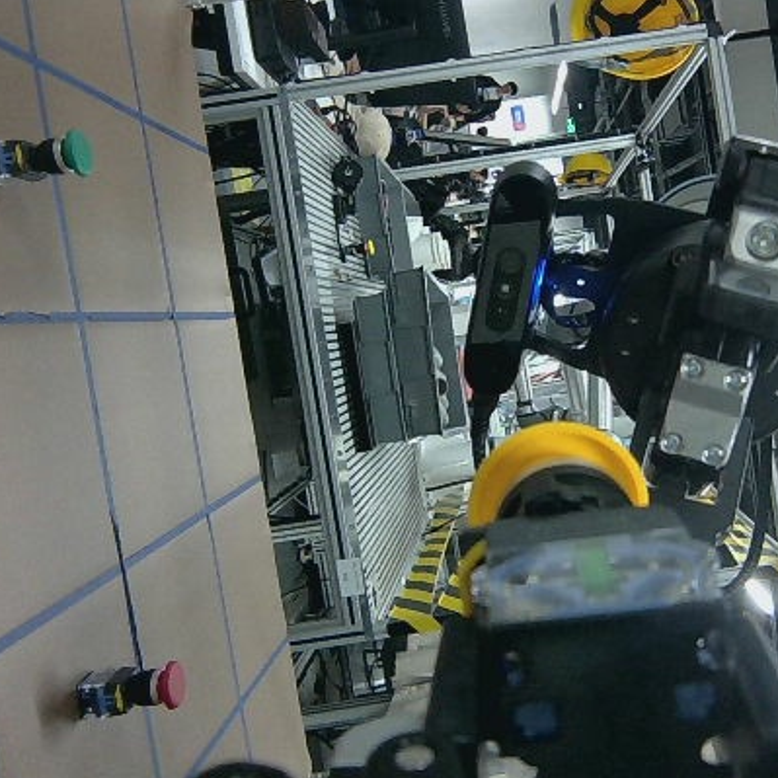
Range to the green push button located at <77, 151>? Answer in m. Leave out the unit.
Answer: 0.745
